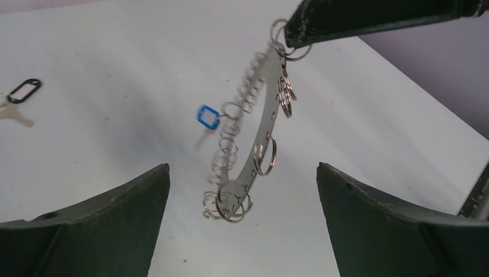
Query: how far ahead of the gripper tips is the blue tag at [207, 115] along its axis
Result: 20.0cm
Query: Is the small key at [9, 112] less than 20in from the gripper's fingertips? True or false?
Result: true
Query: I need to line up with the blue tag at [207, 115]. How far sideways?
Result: left: 5.9cm
